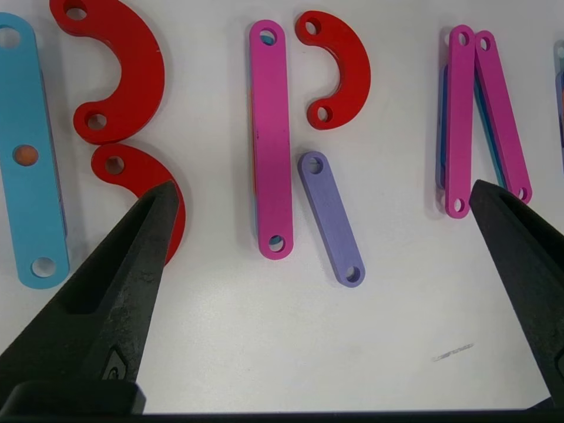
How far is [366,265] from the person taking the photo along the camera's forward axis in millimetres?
245

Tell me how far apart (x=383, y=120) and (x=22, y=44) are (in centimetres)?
19.5

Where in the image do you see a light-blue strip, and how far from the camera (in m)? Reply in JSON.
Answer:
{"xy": [22, 147], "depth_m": 0.171}

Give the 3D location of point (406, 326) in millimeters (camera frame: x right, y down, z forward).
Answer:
(86, 80, 258)

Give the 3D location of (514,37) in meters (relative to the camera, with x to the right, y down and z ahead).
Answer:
(0.180, -0.134, 0.281)

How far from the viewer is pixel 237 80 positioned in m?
0.212

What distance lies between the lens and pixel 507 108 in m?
0.268

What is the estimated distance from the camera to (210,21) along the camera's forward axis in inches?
8.08

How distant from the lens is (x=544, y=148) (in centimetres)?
29.7

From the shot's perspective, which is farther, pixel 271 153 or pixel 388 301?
pixel 388 301

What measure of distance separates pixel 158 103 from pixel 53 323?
0.466 feet

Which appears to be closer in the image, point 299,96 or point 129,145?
point 129,145

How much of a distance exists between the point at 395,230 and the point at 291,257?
7.6cm

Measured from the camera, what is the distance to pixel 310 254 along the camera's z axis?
23.2 cm

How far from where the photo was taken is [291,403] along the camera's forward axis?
0.231 m

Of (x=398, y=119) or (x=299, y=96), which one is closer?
(x=299, y=96)

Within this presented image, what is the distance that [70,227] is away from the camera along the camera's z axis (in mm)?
188

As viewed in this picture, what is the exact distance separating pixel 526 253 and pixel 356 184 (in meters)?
0.154
